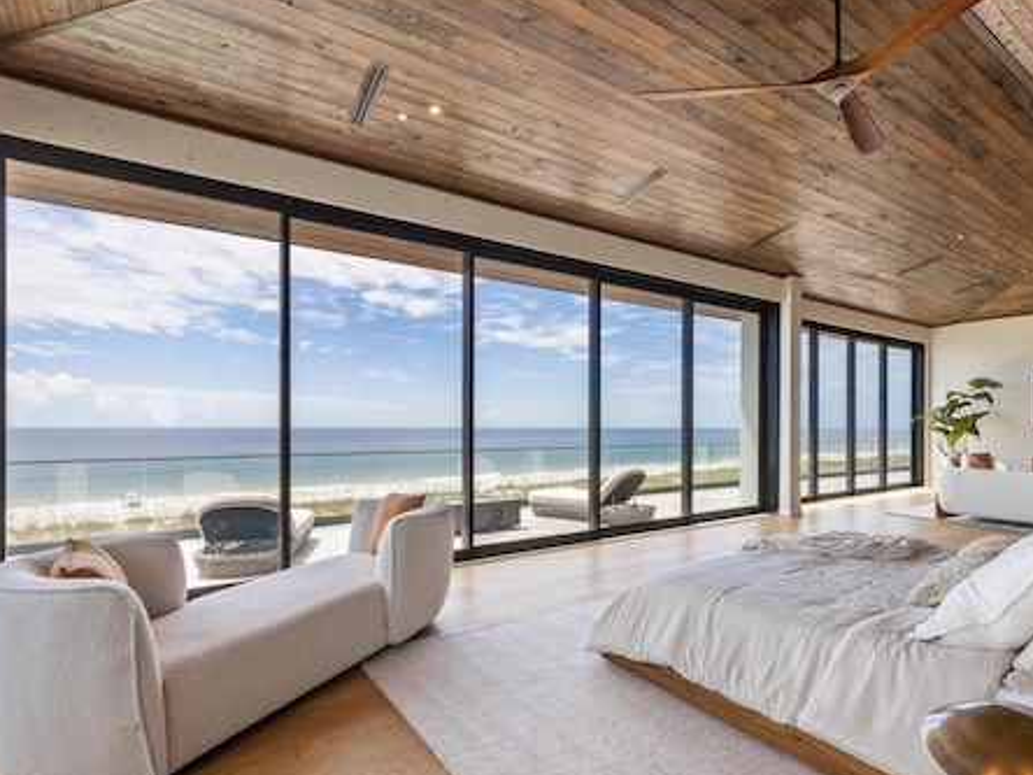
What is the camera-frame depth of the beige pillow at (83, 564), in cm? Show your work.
Edges: (47, 571), (127, 579)
Actual size across the view ~ 27.6 cm
Apparent size = sqrt((127 - 47)**2 + (579 - 571)**2) = 80 px
Focal length ~ 630 px
Distance = focal length * actual size / apparent size = 630 * 27.6 / 80 = 217.3 cm
